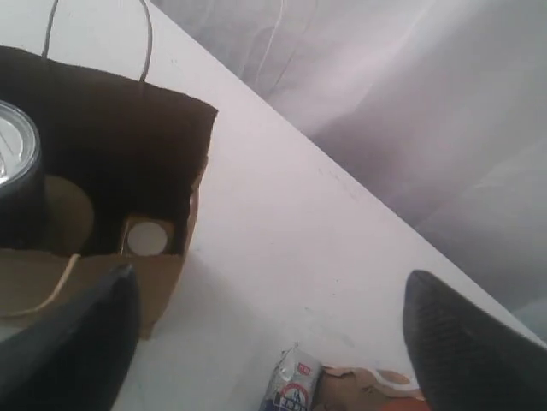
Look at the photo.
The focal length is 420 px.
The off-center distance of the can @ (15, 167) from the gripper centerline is 16.4 centimetres to the left.
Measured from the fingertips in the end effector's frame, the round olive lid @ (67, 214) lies 17.8 centimetres to the left, 8.1 centimetres down and 24.3 centimetres forward.
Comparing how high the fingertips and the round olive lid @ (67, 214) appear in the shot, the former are lower.
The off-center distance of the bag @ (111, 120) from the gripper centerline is 14.0 centimetres to the left.
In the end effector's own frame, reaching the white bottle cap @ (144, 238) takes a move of 15.1 centimetres to the left, 16.4 centimetres down and 35.7 centimetres forward.
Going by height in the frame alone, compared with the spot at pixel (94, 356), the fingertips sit higher.
